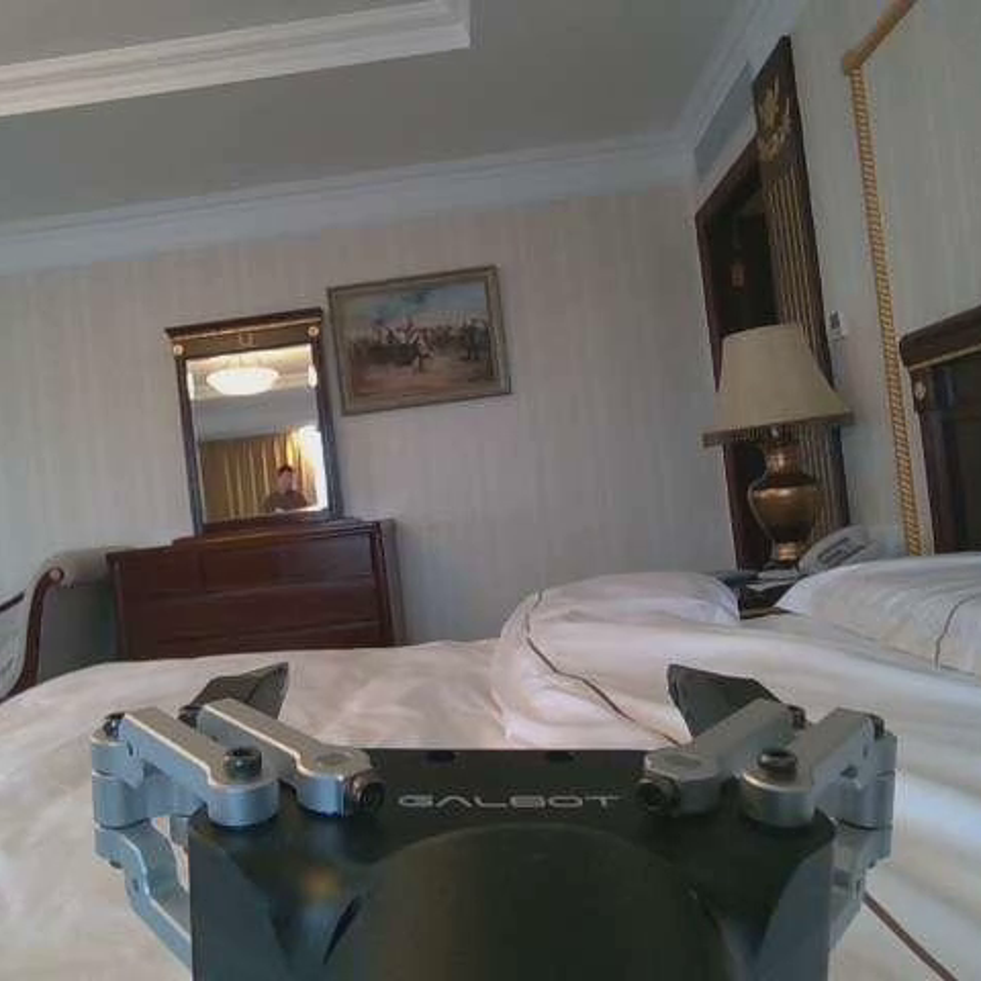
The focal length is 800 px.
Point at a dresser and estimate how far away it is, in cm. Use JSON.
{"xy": [285, 587], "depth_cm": 314.9}
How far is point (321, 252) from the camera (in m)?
3.58
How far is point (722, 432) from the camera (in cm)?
226.3
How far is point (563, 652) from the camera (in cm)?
98.0
